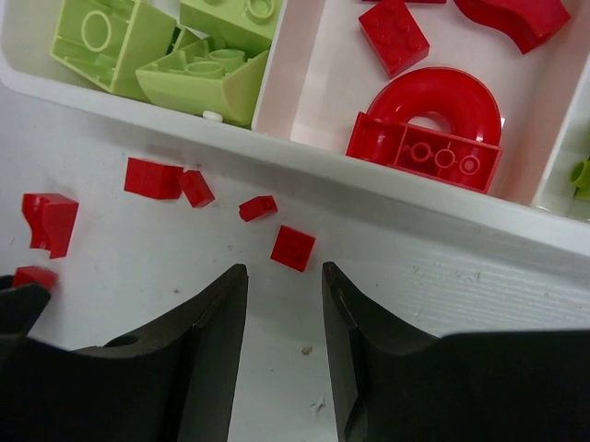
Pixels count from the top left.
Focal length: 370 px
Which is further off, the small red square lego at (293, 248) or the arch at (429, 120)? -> The small red square lego is further.
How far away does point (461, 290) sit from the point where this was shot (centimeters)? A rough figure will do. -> That's 15 cm.
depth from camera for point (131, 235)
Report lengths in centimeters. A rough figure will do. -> 19 cm or so.
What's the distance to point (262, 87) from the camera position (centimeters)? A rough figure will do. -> It's roughly 12 cm from the lens.
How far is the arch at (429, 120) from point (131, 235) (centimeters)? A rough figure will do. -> Approximately 15 cm.
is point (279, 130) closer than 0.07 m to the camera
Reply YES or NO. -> NO.
